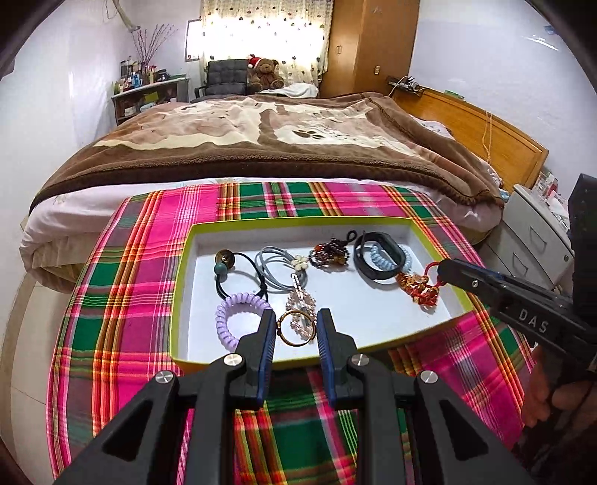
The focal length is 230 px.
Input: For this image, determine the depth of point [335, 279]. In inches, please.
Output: about 9.2 inches
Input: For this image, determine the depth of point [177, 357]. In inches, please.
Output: about 5.5 inches
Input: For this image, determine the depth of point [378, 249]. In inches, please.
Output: about 10.5 inches
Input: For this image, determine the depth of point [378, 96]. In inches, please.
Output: about 57.7 inches
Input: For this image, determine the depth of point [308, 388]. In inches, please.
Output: about 6.2 inches
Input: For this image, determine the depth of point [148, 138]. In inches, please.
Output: about 23.2 inches
